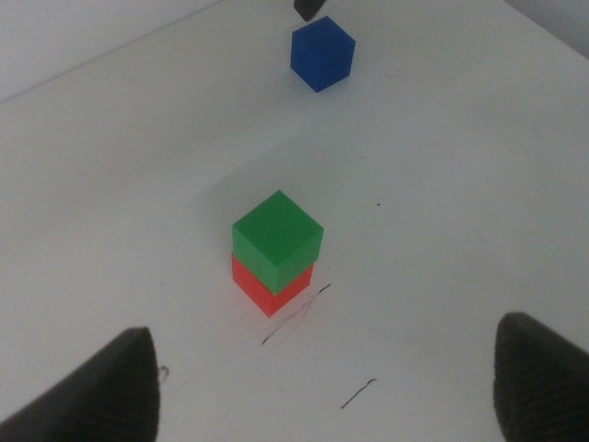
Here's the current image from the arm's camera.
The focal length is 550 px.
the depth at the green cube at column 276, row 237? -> ~16.4 inches
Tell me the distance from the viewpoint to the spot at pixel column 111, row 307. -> ~19.3 inches
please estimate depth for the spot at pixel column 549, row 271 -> ~20.4 inches
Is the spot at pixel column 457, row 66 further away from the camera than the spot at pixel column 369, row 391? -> yes
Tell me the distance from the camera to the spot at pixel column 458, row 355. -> ~18.6 inches
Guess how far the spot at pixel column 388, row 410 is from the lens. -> ~17.6 inches
